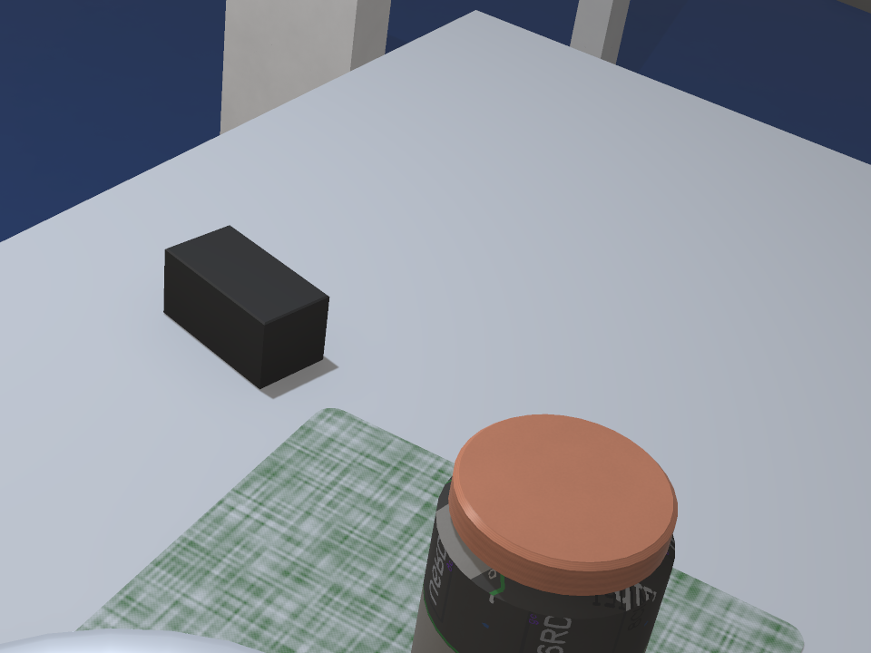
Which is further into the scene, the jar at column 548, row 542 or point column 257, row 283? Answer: Depth comparison of the jar at column 548, row 542 and point column 257, row 283: the farther is point column 257, row 283.
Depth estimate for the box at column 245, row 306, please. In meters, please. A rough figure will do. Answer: The box at column 245, row 306 lies at roughly 0.64 meters from the camera.
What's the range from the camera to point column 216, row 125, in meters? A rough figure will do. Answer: The range from the camera to point column 216, row 125 is 2.20 meters.
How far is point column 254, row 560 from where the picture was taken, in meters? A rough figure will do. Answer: The depth of point column 254, row 560 is 0.57 meters.
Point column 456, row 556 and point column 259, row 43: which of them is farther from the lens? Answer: Of point column 456, row 556 and point column 259, row 43, the one with the larger depth is point column 259, row 43.
